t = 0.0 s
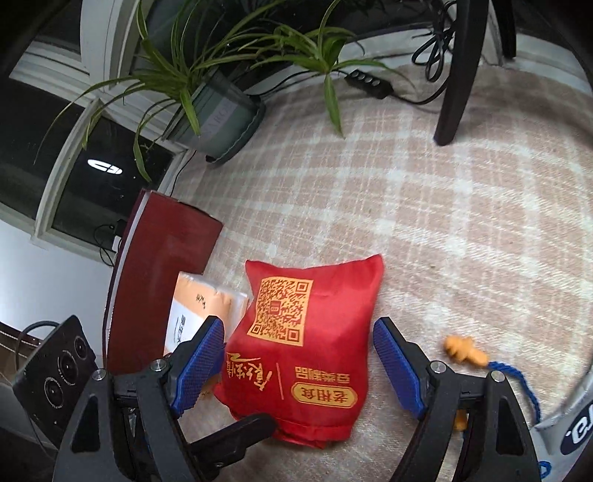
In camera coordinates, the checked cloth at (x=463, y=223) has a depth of 4.2 inches.
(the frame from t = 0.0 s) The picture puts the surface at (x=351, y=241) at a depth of 6.0 inches.
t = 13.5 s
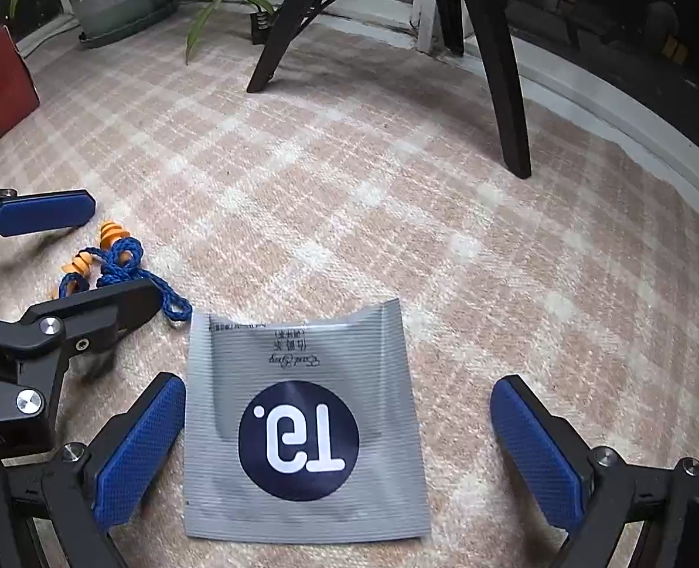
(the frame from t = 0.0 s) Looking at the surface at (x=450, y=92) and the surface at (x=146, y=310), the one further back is the surface at (x=146, y=310).
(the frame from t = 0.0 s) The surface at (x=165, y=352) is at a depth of 7.9 inches.
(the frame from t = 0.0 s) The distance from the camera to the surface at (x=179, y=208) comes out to 9.0 inches.
